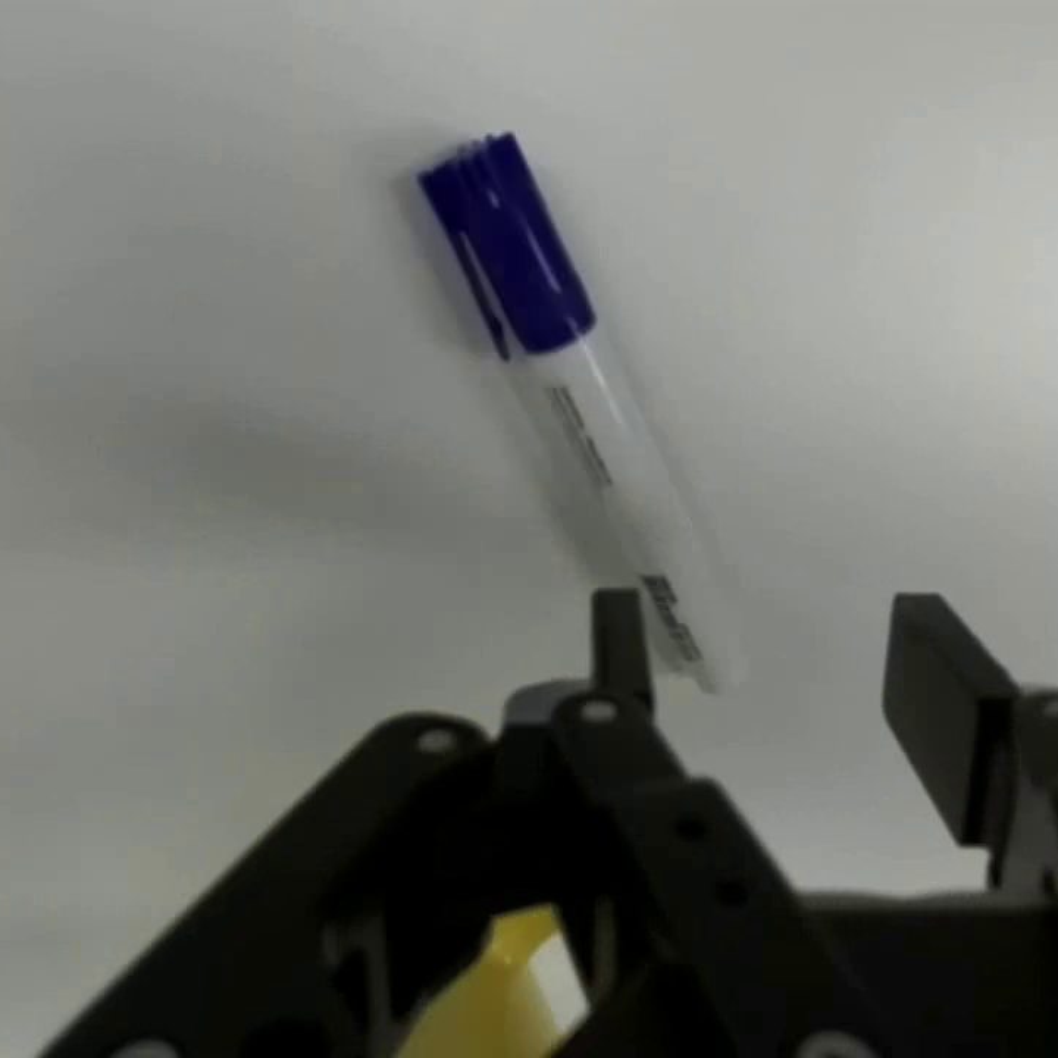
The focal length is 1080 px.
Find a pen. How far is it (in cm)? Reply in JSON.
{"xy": [479, 188], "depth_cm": 19.4}
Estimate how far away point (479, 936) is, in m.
0.121
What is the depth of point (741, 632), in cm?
26.1
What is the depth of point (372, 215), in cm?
20.1
